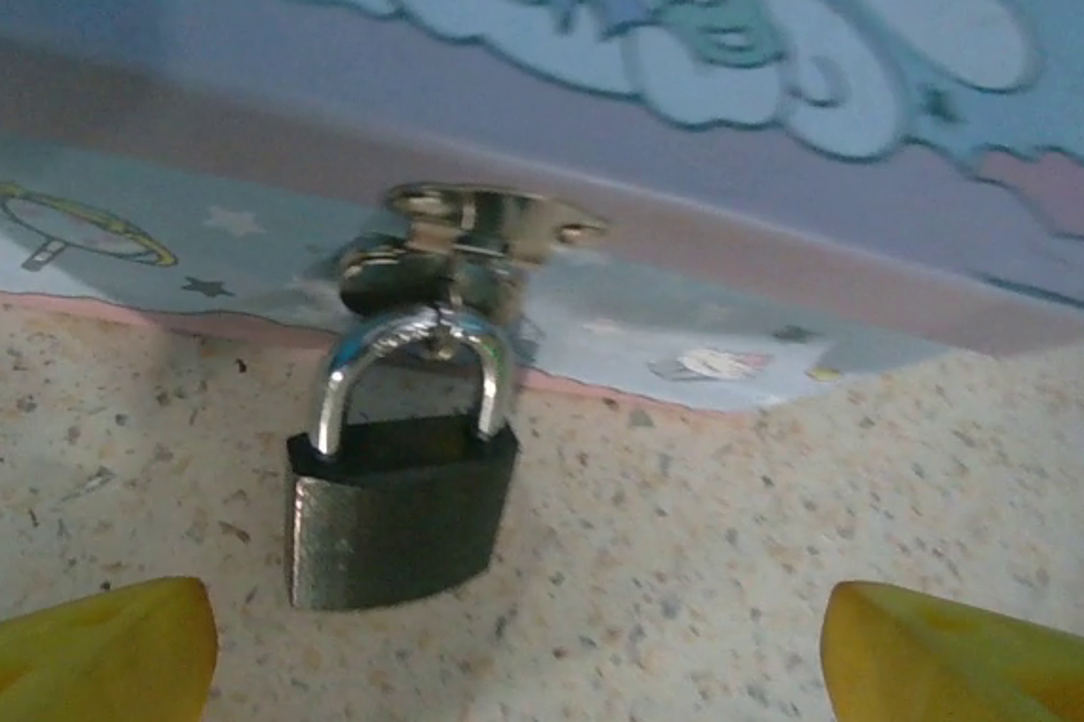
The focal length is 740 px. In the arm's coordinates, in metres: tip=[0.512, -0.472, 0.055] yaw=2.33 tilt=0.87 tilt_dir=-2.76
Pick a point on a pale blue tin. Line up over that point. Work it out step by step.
Pale blue tin: pixel (695, 25)
Spot straight below the gripper: (436, 613)
Error right in the image ≈ 0.000 m
Error up in the image ≈ 0.057 m
Image right, in the arm's axes = (cos(yaw), sin(yaw)) = (cos(2.33), sin(2.33)) = (-0.688, 0.725)
Image up, in the arm's axes = (-sin(yaw), cos(yaw)) = (-0.725, -0.688)
Move = error right × image right + error up × image up = 0.000 × (-0.688, 0.725) + 0.057 × (-0.725, -0.688) = (-0.041, -0.039) m
New position = tip + move = (0.512, -0.472) + (-0.041, -0.039) = (0.471, -0.511) m
Length of the move = √((-0.041)² + (-0.039)²) = 0.057 m
Lined up to begin with (within 0.02 m)? 0.057 ≥ 0.02, so no
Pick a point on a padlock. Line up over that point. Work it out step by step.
Padlock: pixel (401, 502)
Spot straight below the gripper: (436, 613)
Error right in the image ≈ -0.014 m
Error up in the image ≈ 0.014 m
Image right, in the arm's axes = (cos(yaw), sin(yaw)) = (cos(2.33), sin(2.33)) = (-0.688, 0.725)
Image up, in the arm's axes = (-sin(yaw), cos(yaw)) = (-0.725, -0.688)
Move = error right × image right + error up × image up = -0.014 × (-0.688, 0.725) + 0.014 × (-0.725, -0.688) = (-0.001, -0.020) m
New position = tip + move = (0.512, -0.472) + (-0.001, -0.020) = (0.511, -0.492) m
Length of the move = √((-0.001)² + (-0.020)²) = 0.02002 m
Lined up to begin with (within 0.02 m)? 0.02002 ≥ 0.02, so no
